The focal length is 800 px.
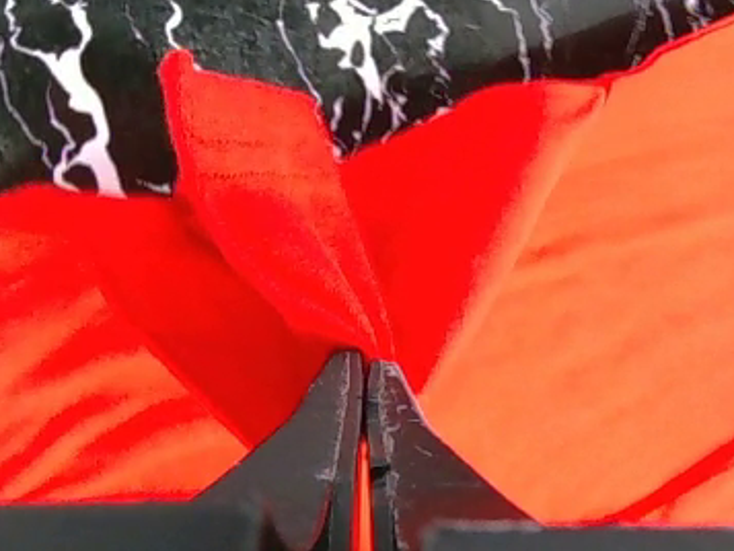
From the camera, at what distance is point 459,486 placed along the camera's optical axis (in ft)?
0.278

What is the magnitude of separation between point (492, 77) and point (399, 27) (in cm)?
4.5

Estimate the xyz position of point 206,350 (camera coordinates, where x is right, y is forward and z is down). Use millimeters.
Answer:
(-48, 240, 22)

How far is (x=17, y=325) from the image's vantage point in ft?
0.848

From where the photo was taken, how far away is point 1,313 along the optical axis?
25.6 centimetres

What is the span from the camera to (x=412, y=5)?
295 millimetres

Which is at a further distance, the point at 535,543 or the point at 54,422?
the point at 54,422

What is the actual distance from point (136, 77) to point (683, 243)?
10.03 inches

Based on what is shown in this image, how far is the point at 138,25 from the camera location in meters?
0.258

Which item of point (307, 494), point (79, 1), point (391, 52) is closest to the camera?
point (307, 494)

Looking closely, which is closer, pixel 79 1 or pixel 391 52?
pixel 79 1

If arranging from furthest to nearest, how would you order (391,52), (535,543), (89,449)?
1. (391,52)
2. (89,449)
3. (535,543)

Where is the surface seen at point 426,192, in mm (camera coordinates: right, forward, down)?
(20, 266, -28)

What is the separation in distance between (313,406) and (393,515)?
3.8 cm

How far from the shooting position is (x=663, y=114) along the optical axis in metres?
0.352

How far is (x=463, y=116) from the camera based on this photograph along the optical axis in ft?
0.920

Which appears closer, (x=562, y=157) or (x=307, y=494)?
(x=307, y=494)

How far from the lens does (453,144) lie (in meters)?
0.274

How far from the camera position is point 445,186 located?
0.267 metres

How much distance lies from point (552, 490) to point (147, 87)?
24.6 cm

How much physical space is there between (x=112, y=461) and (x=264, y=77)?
14.3 centimetres

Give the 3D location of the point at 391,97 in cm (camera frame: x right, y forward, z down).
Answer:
(0.9, 29.9, -6.6)

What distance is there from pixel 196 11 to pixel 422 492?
8.68 inches
